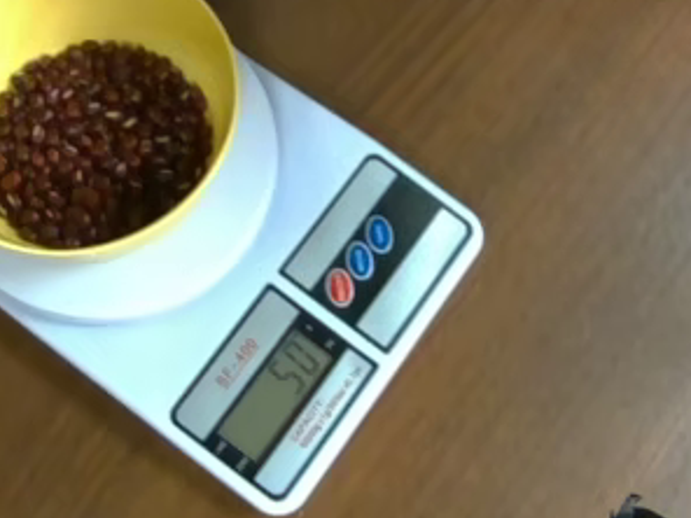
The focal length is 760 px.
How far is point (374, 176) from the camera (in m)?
0.327
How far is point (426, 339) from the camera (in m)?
0.327
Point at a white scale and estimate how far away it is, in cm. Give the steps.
Position in the image: (243, 330)
Endpoints: (104, 388), (317, 104)
Size in the image = √((317 - 104)² + (388 - 104)²) = 355 px
Actual size ≈ 15.2 cm
Depth = focal length · actual size / size in the image = 760 · 15.2 / 355 = 32.5 cm
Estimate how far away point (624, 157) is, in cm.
35.1
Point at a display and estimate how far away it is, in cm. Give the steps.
Position in the image: (299, 362)
Endpoints: (235, 447), (315, 341)
Size in the image = √((315 - 235)² + (447 - 341)²) = 133 px
Actual size ≈ 5.3 cm
Depth = focal length · actual size / size in the image = 760 · 5.3 / 133 = 30.3 cm
